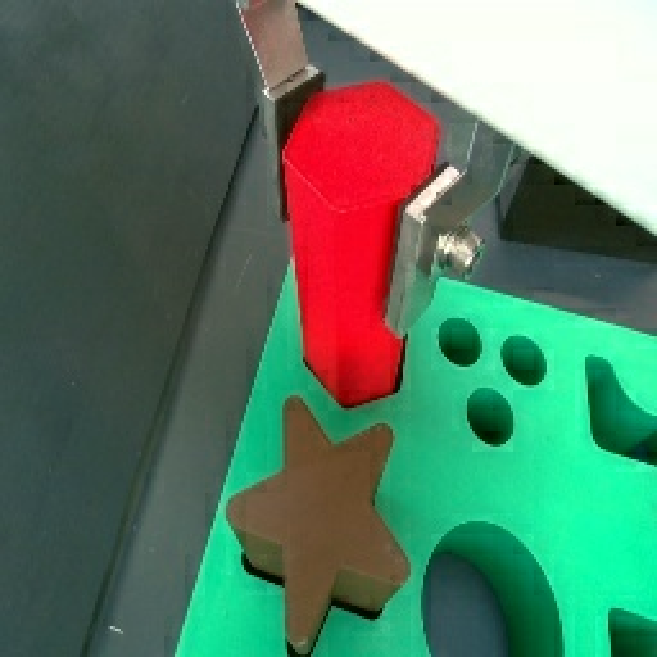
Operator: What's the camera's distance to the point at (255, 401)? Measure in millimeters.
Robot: Roughly 189 millimetres
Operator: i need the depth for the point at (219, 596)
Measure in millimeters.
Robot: Roughly 155 millimetres
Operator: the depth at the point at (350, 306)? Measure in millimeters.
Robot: Roughly 143 millimetres
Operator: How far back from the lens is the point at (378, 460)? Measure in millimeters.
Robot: Roughly 125 millimetres
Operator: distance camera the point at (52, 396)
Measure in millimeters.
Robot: Roughly 192 millimetres
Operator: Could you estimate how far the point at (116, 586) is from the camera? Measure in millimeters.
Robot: Roughly 200 millimetres
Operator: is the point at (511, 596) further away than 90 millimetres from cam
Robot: Yes
